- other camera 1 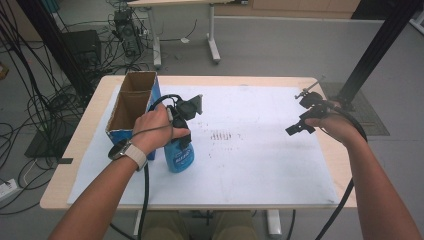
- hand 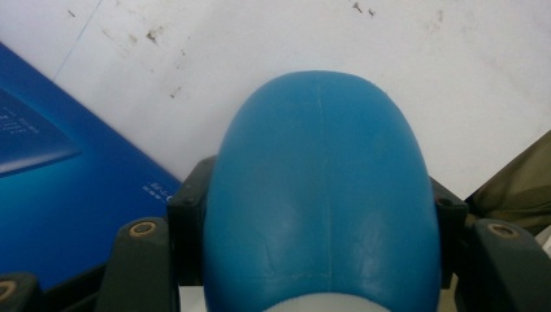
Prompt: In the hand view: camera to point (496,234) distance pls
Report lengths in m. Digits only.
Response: 0.067

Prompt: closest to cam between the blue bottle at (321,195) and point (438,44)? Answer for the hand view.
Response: blue bottle at (321,195)

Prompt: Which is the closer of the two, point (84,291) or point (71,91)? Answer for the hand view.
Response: point (84,291)

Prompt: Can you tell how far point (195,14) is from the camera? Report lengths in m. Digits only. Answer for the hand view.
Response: 0.186

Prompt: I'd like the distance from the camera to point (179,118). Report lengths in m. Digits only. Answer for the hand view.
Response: 0.206

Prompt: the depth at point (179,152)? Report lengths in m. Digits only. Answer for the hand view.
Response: 0.213

